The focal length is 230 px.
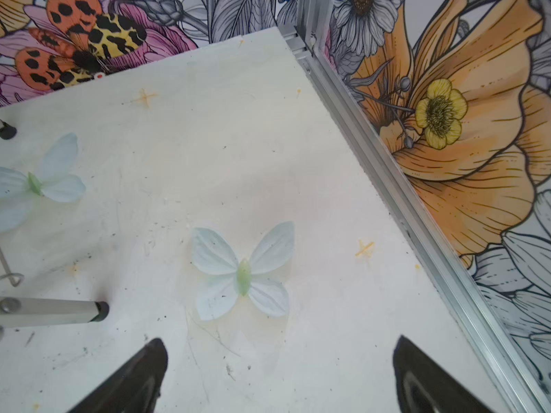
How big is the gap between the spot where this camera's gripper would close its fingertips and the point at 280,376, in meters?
0.128

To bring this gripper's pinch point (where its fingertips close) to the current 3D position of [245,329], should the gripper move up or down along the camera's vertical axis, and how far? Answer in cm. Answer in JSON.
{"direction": "down", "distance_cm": 4.9}

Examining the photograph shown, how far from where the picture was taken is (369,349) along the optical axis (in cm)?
20.0

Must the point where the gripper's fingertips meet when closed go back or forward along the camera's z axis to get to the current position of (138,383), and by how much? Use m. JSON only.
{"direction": "back", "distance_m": 0.019}

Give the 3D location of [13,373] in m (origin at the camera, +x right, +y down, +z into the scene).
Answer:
(-0.218, 0.129, 0.187)

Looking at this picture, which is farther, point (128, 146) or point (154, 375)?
point (128, 146)

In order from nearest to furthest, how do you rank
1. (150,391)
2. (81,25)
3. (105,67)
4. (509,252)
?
(150,391), (509,252), (81,25), (105,67)

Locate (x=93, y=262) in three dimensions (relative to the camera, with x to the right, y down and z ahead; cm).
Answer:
(-17.4, 5.1, 22.1)

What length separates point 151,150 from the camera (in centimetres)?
26.7

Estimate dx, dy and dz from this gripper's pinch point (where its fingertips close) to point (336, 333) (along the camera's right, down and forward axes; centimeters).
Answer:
(5.5, 5.3, 11.2)

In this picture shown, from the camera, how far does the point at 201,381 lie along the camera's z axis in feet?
0.617

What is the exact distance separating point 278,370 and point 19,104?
0.404 m

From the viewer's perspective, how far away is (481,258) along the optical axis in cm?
25.1

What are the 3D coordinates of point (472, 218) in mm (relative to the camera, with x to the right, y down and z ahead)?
(215, 13, 247)

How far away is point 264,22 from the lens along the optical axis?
36.0 centimetres

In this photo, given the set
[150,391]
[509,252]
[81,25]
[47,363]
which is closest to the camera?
[150,391]

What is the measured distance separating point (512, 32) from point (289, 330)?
28.0cm

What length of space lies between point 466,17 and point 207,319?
329 mm

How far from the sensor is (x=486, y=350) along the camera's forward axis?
22.5 centimetres

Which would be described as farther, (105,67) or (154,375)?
(105,67)

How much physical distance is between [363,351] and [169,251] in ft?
0.658

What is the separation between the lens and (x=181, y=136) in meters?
0.275

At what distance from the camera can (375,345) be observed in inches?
7.90

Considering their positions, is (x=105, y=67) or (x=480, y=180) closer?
(x=480, y=180)

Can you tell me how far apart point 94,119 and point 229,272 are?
0.237m

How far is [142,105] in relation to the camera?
0.289 m

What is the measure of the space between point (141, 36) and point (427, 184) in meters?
0.403
